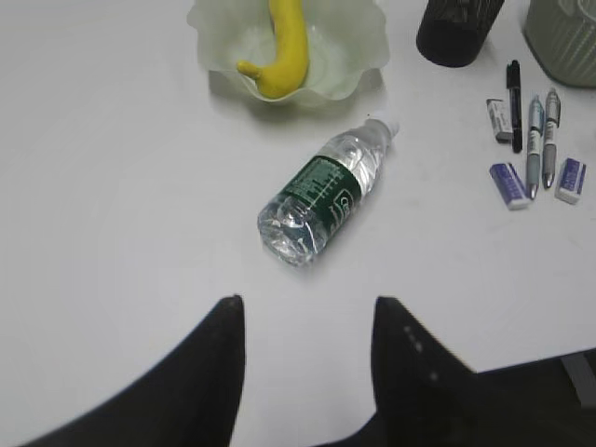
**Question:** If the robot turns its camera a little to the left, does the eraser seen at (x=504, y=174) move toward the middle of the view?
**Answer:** No

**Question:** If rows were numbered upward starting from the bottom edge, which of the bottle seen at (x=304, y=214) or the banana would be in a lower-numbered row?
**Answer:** The bottle

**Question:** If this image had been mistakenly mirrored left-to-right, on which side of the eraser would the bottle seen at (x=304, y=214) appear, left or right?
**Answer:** Right

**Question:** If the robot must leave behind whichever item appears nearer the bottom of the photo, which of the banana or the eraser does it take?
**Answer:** The banana

